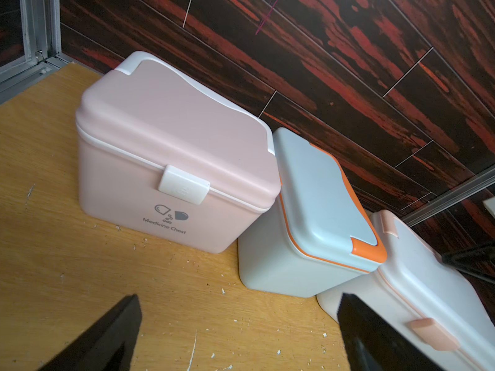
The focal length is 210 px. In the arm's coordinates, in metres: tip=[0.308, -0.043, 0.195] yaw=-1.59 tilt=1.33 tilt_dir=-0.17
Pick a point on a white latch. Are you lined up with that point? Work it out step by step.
White latch: pixel (183, 188)
Where the gripper would land if lowered straight down: (139, 370)
Error right in the image ≈ -0.023 m (measured parallel to the ground, though from here the point appears right of the landing spot)
Error up in the image ≈ 0.119 m
Image right, in the arm's axes = (cos(yaw), sin(yaw)) = (cos(-1.59), sin(-1.59)) = (-0.019, -1.000)
Image up, in the arm's axes = (-sin(yaw), cos(yaw)) = (1.000, -0.019)
Move = error right × image right + error up × image up = -0.023 × (-0.019, -1.000) + 0.119 × (1.000, -0.019) = (0.119, 0.021) m
Goal = tip + move = (0.308, -0.043) + (0.119, 0.021) = (0.427, -0.022) m
Length of the move = √(0.119² + 0.021²) = 0.121 m
Lined up (within 0.02 m)? 0.121 ≥ 0.02, so no
